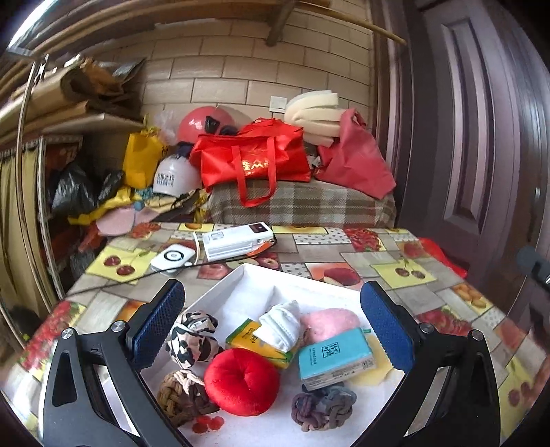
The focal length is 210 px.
**Question:** How much distance lies between point <285, 309> and the white tray located at <241, 279>, point to point? Reply in plain English.
**Answer:** ~12cm

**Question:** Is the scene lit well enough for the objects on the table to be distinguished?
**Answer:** Yes, the scene is bright enough for the objects on the table to be seen clearly.

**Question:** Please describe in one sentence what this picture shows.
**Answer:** A robotic or hand-held gripper is positioned over a white container of assorted small items on a table with a patterned cloth, with bags, helmets and other belongings piled against a brick wall behind it.

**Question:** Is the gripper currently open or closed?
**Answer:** The gripper is open.

**Question:** Tell me by how much point <227, 211> is farther from the camera than the white tray located at <241, 279>. Reply in plain English.
**Answer:** About 40cm further away.

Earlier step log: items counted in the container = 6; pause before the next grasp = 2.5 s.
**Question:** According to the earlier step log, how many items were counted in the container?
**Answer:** The log recorded 6 items in the container.

**Question:** Next: depth of point <285, 309> minus depth of point <216, 361>. Reply in plain English.
**Answer:** My estimate is 6cm.

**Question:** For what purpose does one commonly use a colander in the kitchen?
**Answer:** A colander is commonly used to drain water from foods such as pasta or washed vegetables.

